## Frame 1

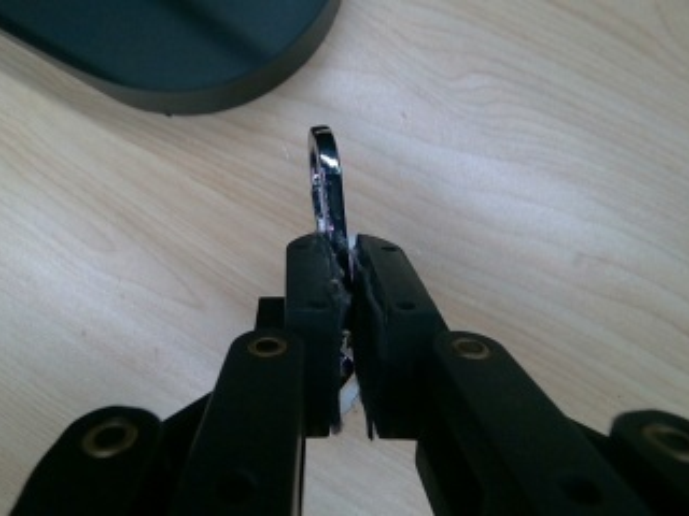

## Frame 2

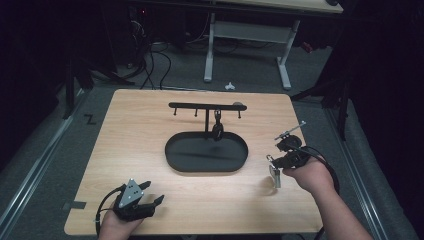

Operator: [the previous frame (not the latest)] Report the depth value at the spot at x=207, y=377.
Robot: 210 mm
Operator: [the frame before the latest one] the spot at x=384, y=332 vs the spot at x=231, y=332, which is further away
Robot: the spot at x=231, y=332
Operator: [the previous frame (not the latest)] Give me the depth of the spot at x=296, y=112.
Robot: 217 mm
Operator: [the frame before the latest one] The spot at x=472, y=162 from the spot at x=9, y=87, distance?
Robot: 220 mm
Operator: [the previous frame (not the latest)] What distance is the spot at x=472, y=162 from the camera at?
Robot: 223 mm
